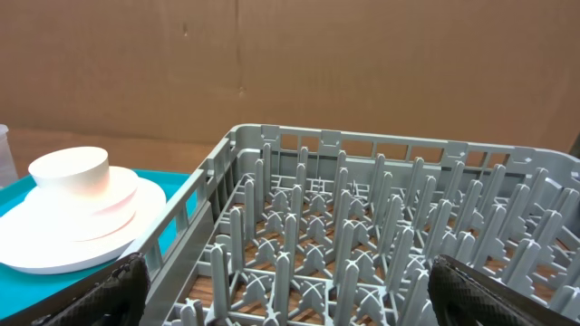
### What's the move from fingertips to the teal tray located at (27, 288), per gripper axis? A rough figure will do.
260 millimeters left, then 165 millimeters down, then 139 millimeters forward

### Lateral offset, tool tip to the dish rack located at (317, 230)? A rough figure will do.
36 millimeters right

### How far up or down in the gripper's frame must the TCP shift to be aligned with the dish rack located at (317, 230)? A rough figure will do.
157 millimeters down

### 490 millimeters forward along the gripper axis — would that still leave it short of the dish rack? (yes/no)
no

